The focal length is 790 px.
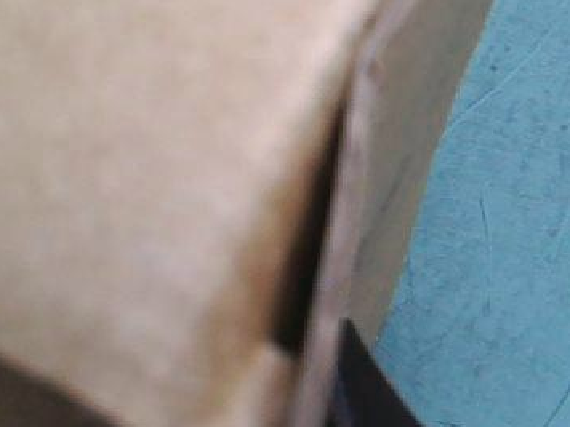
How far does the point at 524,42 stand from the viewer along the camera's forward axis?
280 mm

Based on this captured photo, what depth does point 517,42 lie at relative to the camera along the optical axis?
0.920ft

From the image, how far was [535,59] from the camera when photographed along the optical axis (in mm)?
277

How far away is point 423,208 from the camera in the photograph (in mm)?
256

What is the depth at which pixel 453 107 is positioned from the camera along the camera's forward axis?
0.267 meters

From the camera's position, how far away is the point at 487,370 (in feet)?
0.775

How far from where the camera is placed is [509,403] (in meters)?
0.232

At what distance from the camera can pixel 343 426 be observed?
89 mm

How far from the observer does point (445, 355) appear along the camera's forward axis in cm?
23.8
